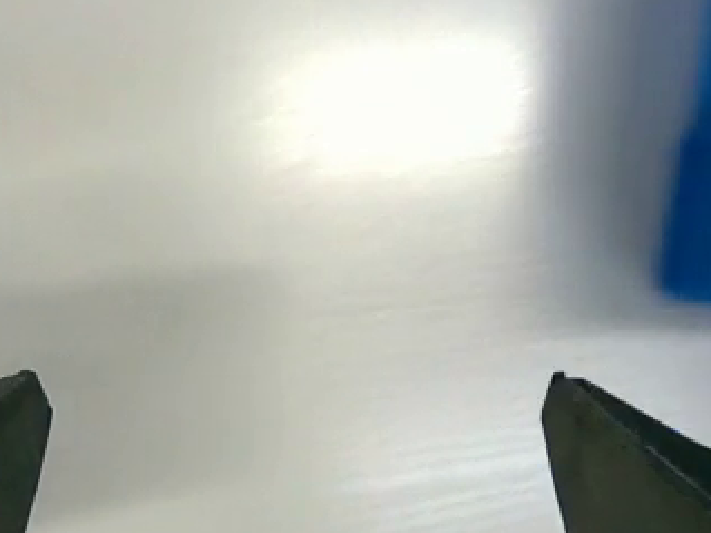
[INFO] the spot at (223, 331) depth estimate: 257 mm
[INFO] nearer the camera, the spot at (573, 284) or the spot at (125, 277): the spot at (125, 277)
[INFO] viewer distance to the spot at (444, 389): 279 mm
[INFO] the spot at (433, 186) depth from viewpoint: 268 mm
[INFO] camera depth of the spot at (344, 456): 273 mm
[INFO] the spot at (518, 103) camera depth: 271 mm
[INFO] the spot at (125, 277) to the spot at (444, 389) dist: 105 mm
